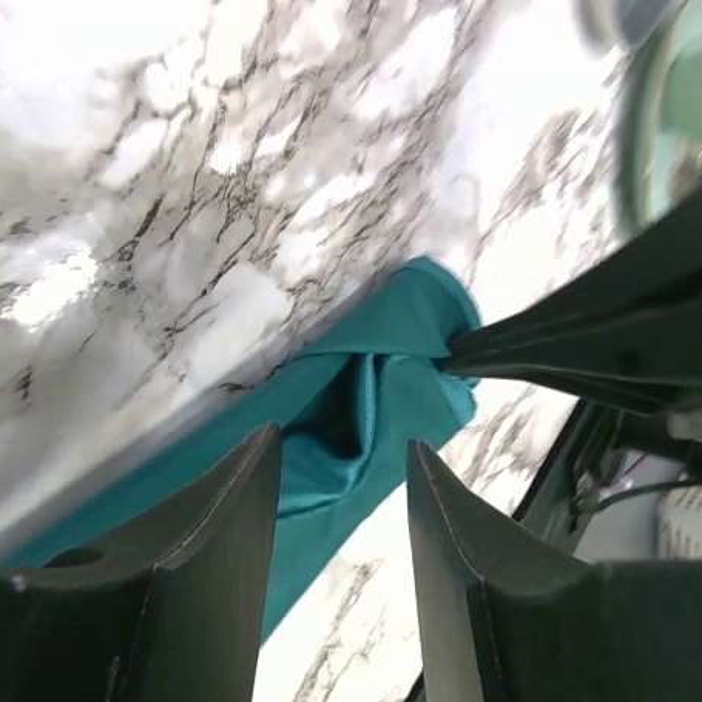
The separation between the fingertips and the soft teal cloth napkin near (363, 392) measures 6.1 cm.
